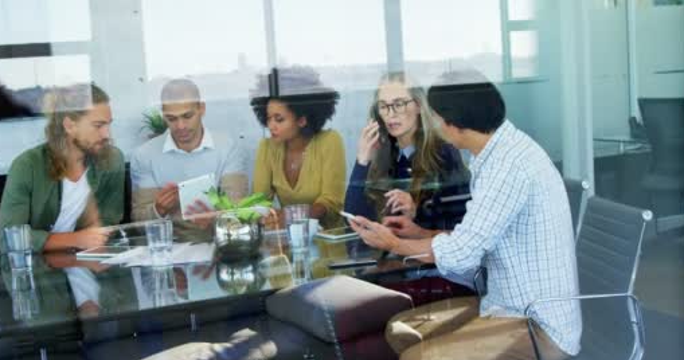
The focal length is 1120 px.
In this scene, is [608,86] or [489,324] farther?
[608,86]

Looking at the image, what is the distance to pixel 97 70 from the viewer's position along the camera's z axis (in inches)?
180

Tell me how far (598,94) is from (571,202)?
2.08 meters

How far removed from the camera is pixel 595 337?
370cm

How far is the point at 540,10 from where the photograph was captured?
5.69 metres

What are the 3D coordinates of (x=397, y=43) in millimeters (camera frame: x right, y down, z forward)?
(254, -628, 5172)

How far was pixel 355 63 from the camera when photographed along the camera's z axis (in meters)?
5.06

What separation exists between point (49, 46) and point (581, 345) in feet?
7.80

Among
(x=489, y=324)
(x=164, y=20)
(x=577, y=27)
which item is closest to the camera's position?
(x=489, y=324)

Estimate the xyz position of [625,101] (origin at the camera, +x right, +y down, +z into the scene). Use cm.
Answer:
(155, -43, 613)

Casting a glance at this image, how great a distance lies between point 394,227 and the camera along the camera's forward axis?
16.5 ft

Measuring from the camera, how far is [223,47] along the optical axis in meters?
4.78

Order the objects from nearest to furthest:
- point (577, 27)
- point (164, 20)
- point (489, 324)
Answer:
point (489, 324) → point (164, 20) → point (577, 27)

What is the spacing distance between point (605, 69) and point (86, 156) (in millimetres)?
2878

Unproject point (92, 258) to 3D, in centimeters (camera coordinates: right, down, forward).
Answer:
(-94, 29, 422)

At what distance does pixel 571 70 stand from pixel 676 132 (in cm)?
79

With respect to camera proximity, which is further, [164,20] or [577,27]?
[577,27]

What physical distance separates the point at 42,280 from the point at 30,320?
41cm

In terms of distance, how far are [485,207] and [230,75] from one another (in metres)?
1.71

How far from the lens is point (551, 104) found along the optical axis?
571 centimetres

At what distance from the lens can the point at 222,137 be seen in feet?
15.8

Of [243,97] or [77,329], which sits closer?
[77,329]

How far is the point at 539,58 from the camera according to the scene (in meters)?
5.69
